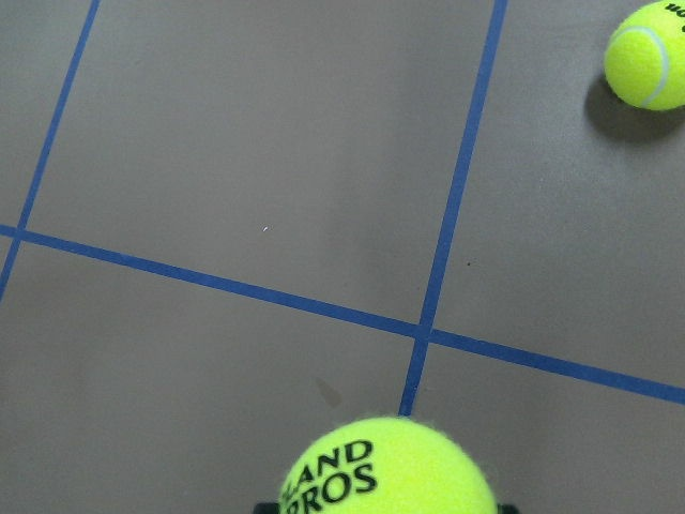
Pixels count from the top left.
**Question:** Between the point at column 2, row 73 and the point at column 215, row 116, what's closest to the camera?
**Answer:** The point at column 215, row 116

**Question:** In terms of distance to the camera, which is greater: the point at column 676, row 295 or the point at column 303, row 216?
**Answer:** The point at column 303, row 216

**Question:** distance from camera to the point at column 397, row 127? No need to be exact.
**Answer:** 399 mm

